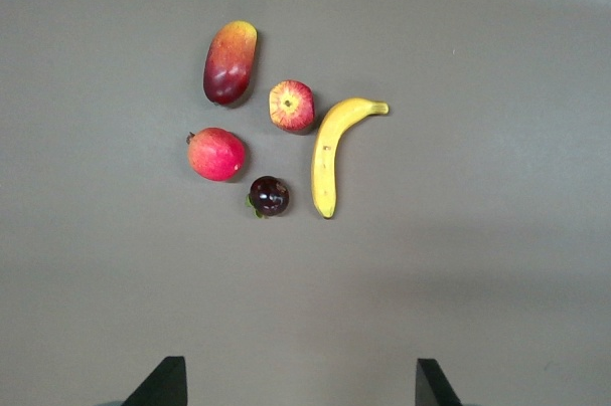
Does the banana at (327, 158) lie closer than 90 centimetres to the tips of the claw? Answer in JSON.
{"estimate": true}
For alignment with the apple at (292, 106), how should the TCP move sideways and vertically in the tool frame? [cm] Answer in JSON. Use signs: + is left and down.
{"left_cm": 3.6, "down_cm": -20.3}
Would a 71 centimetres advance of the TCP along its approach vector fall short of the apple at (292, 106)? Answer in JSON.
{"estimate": false}
